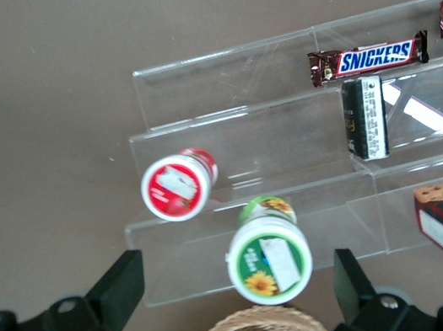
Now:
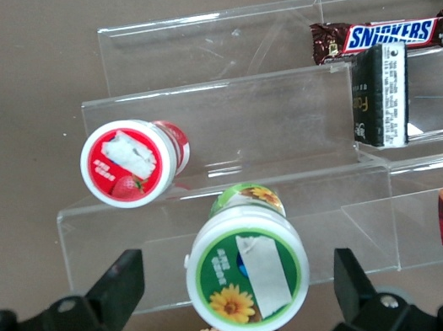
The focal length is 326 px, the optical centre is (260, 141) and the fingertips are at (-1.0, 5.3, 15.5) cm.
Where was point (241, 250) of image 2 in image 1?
[263, 248]
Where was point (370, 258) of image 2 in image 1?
[364, 246]
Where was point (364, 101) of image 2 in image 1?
[351, 123]
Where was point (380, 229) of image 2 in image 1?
[370, 223]
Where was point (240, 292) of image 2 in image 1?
[265, 275]
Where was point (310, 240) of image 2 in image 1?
[315, 234]
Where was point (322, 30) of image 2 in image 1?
[318, 58]
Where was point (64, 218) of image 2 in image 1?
[132, 231]
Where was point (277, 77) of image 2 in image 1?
[282, 104]
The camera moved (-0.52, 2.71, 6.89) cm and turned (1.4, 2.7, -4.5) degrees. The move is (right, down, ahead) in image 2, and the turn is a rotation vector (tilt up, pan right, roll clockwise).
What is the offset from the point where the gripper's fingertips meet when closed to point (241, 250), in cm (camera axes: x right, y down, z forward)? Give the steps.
Same point in image 1: (263, 248)
Lens distortion: small
With the camera's turn undone = (263, 248) rotated by (-1.4, -2.7, 4.5) degrees = (239, 256)
Shift in y = 256 − 250 = 6 px, too small to triangulate
Depth by eye ≈ 13.8 cm
Right of the camera = (x − centre x) × depth ÷ focal length = (241 − 260) × 13.8 ÷ 326 = -0.8 cm
Down from the camera = (y − centre y) × depth ÷ focal length = (250 − 141) × 13.8 ÷ 326 = 4.6 cm
From the fingertips = (right, down, depth) − fingertips = (-0.8, 4.6, 13.8) − (-1.0, 5.3, 15.5) = (0.2, -0.7, -1.7) cm
Would closing now pinch that exact spot? yes
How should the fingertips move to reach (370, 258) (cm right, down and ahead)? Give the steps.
Same point in image 1: (364, 246)
Lens distortion: small
With the camera's turn undone = (364, 246) rotated by (-1.4, -2.7, 4.5) degrees = (339, 261)
Shift in x = 339 − 370 = -31 px
Pixels from centre = 339 − 260 = 79 px
Depth = (focal length × move right − pixels from centre × move ahead) ÷ shift = (326 × (-0.52) − 79 × 6.89) ÷ (-31) = (-169.52 − 544.31) ÷ (-31) = -713.83 ÷ (-31) = 23.0 cm
Right of the camera = (x − centre x) × depth ÷ focal length = (370 − 260) × 23.0 ÷ 326 = 7.8 cm
Down from the camera = (y − centre y) × depth ÷ focal length = (258 − 141) × 23.0 ÷ 326 = 8.3 cm
From the fingertips = (right, down, depth) − fingertips = (7.8, 8.3, 23.0) − (-1.0, 5.3, 15.5) = (8.8, 3.0, 7.5) cm
Would closing now pinch that exact spot? no
